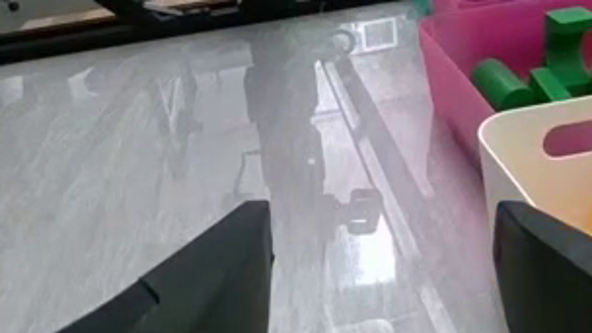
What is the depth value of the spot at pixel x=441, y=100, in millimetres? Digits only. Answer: 474
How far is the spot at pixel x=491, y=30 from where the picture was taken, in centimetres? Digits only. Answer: 49.8
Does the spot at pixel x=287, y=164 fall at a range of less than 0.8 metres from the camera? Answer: Yep.
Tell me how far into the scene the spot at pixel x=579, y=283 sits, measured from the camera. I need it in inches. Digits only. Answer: 3.0
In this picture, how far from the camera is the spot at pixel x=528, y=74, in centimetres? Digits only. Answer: 51.5
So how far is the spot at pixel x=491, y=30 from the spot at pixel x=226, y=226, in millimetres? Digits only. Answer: 452
